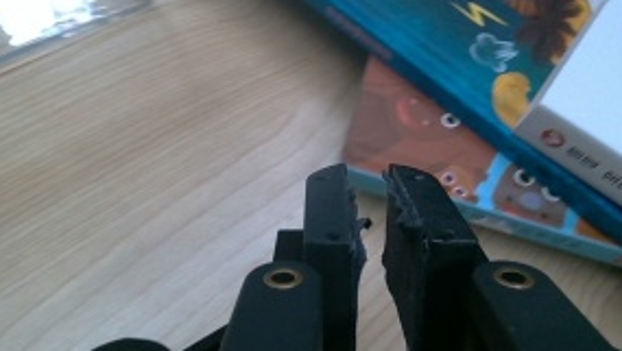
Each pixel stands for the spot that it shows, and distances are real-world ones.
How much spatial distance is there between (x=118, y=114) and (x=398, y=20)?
101 millimetres

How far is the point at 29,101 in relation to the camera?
0.16 meters

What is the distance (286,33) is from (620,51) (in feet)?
0.39

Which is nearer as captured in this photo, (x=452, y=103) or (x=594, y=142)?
(x=594, y=142)

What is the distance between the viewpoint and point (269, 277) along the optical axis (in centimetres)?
7.2

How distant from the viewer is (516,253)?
0.16 meters

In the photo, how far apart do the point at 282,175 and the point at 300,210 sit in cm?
1.4

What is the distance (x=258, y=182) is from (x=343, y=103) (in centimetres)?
4.6

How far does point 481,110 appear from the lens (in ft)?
0.49

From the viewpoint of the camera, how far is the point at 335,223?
81 mm

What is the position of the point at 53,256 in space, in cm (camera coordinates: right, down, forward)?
(-7.6, 2.4, 14.0)

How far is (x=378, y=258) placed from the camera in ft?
0.49

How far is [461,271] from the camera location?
0.07 m

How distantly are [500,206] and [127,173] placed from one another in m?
0.12

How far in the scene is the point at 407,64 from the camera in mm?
156

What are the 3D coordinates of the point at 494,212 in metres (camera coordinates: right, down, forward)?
(0.055, 0.011, 0.141)

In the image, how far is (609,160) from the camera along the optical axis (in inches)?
5.14

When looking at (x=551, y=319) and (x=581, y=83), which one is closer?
(x=551, y=319)

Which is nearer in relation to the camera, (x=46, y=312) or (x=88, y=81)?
(x=46, y=312)

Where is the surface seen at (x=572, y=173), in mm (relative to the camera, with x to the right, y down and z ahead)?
(79, -1, 141)

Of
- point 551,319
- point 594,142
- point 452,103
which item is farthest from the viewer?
point 452,103

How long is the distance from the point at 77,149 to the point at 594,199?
0.16m

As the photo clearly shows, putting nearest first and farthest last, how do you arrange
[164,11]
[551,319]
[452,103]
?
[551,319] < [452,103] < [164,11]
